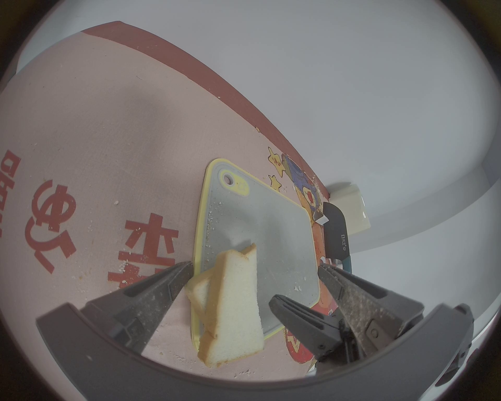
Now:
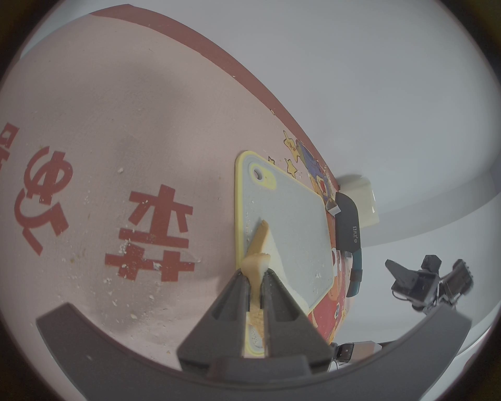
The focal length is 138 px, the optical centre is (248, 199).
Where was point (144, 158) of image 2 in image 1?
[136, 190]
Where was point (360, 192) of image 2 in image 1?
[350, 199]
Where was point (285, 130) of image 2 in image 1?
[270, 146]
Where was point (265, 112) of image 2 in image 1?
[250, 130]
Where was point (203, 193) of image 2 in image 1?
[187, 218]
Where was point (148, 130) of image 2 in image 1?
[137, 164]
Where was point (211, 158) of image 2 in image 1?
[194, 185]
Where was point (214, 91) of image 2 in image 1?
[198, 116]
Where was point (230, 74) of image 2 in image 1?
[215, 95]
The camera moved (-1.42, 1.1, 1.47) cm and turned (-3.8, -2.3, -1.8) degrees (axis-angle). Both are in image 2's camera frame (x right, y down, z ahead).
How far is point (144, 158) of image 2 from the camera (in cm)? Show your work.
In image 1: (136, 190)
Lens distortion: too large to triangulate
Estimated depth ≈ 7.1 cm
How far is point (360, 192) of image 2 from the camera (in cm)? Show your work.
In image 1: (350, 199)
Lens distortion: too large to triangulate
Estimated depth ≈ 50.3 cm
